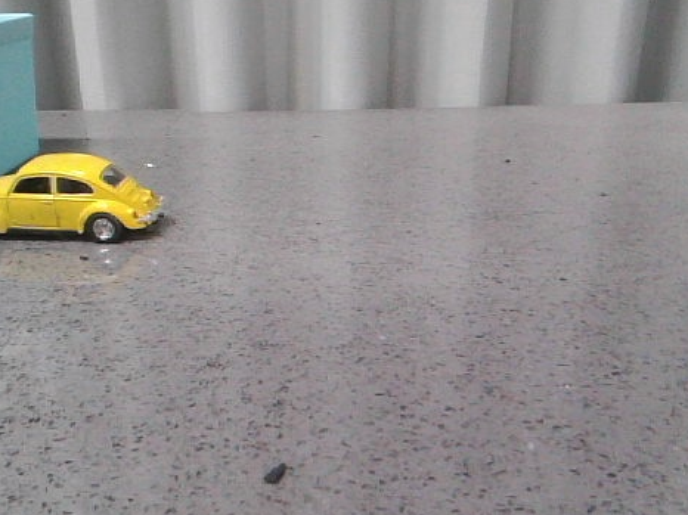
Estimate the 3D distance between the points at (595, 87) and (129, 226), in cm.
52.8
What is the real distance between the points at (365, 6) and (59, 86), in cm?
35.4
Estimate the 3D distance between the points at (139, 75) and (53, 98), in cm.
12.1
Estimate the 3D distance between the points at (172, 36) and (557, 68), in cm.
40.6
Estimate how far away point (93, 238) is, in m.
0.38
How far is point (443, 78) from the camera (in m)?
0.72
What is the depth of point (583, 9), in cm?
70.7
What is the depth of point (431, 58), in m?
0.73
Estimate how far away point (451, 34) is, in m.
0.70
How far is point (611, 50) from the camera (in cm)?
69.9
